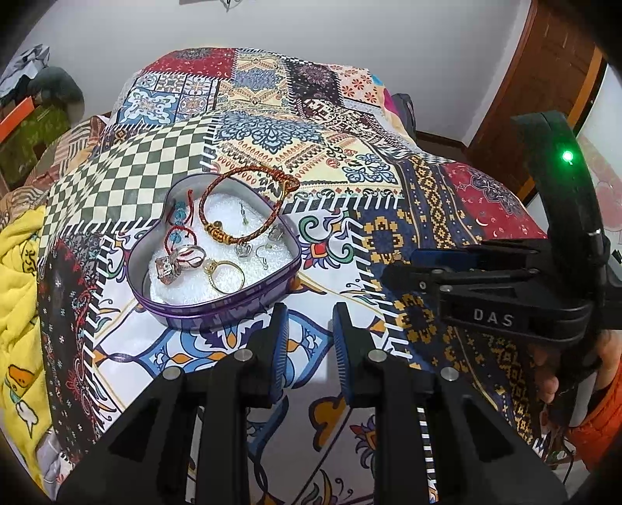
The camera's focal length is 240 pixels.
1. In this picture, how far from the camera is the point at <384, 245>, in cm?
19.3 cm
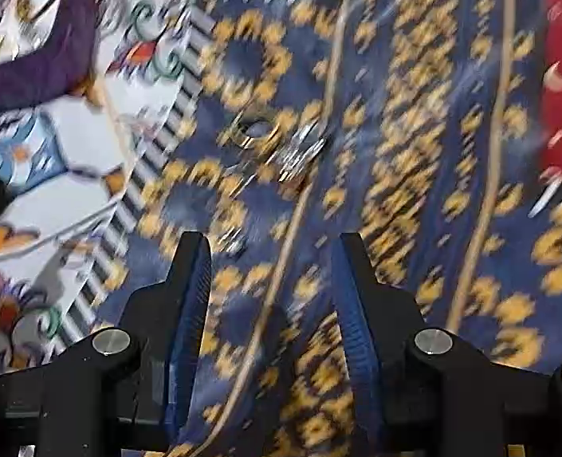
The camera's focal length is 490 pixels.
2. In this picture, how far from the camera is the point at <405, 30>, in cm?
18.7 cm
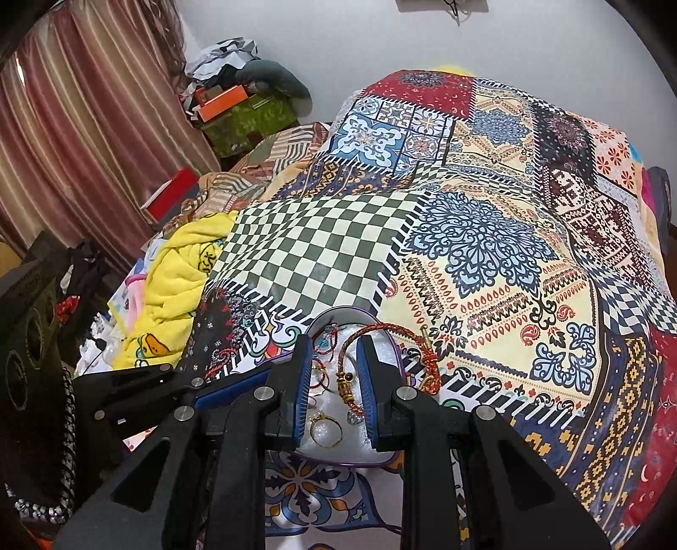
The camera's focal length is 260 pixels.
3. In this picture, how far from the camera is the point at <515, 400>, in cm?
11.3 cm
